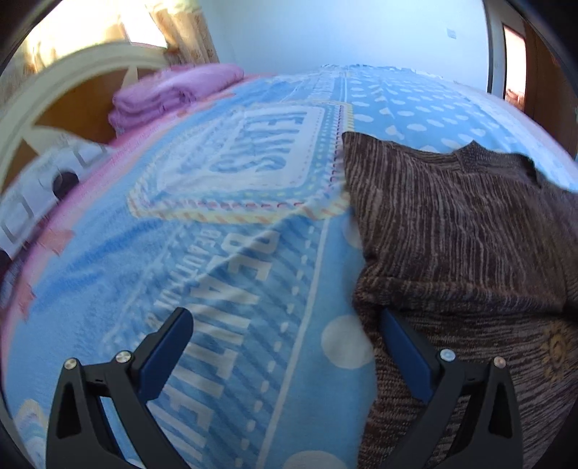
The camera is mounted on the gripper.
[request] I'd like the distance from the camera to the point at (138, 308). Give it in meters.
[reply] Its depth is about 0.128 m.
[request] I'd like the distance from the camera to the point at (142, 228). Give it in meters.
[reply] Its depth is about 0.185 m.
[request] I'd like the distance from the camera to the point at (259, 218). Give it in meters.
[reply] Its depth is about 0.163 m.
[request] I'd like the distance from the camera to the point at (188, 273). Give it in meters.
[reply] Its depth is about 0.141 m.
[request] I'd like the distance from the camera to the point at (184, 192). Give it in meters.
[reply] Its depth is about 0.213 m.
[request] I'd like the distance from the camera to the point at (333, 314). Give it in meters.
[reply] Its depth is about 0.108 m.
